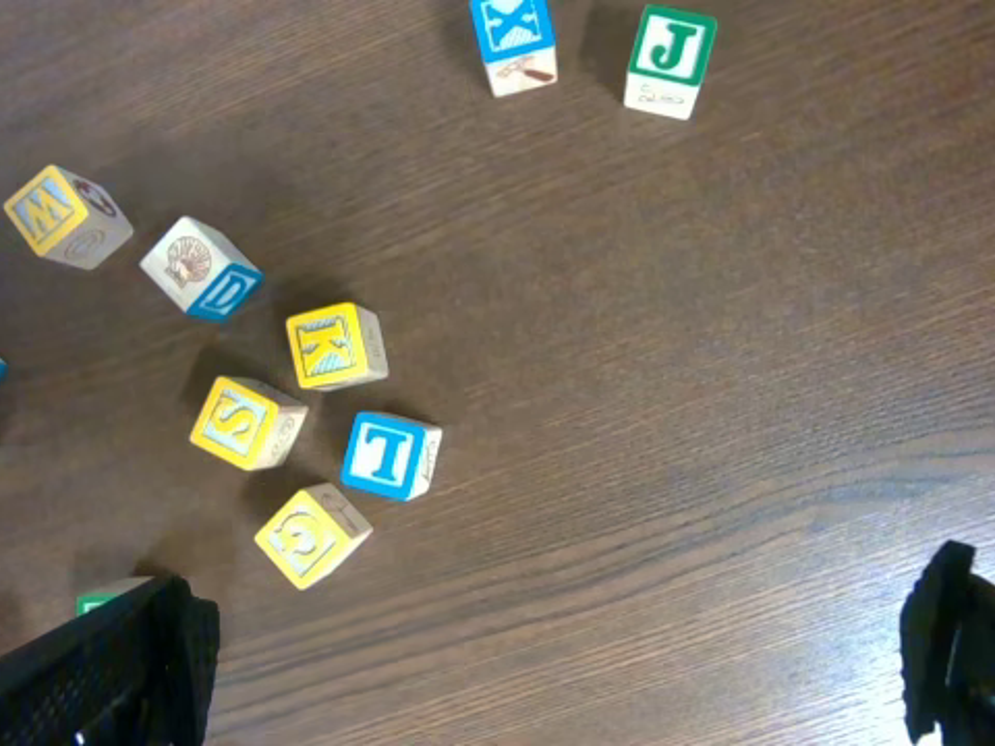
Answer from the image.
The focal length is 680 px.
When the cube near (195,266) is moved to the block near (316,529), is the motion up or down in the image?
Down.

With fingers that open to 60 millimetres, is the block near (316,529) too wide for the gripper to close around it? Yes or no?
No.

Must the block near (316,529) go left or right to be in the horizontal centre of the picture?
Right.

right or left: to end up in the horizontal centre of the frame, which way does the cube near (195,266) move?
Right.

